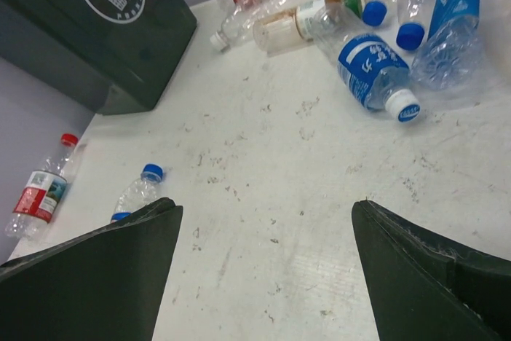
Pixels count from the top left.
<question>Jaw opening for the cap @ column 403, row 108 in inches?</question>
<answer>Around 1.3 inches, I'd say.</answer>
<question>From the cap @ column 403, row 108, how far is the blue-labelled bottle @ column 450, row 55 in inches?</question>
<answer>Close to 2.6 inches.</answer>
